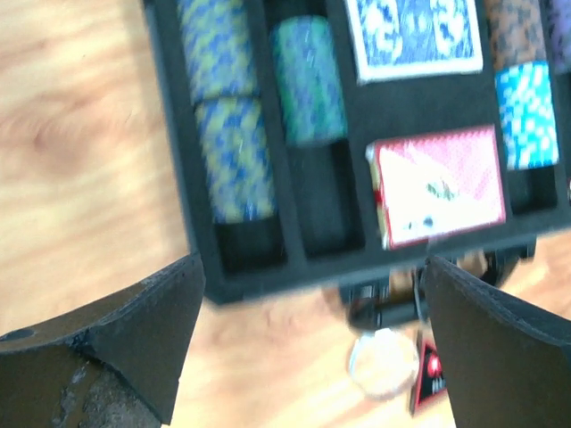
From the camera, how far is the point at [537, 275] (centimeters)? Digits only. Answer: 33.0
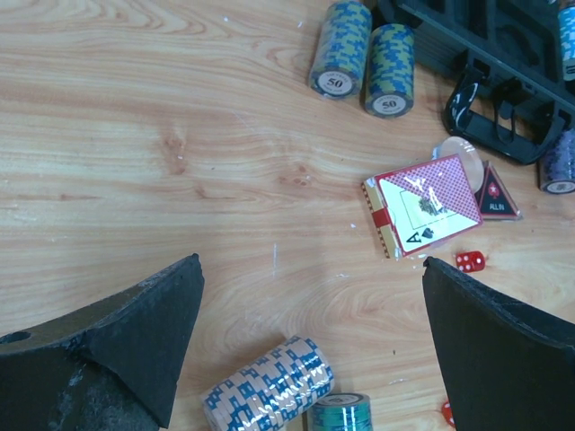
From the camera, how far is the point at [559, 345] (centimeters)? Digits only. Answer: 6.7
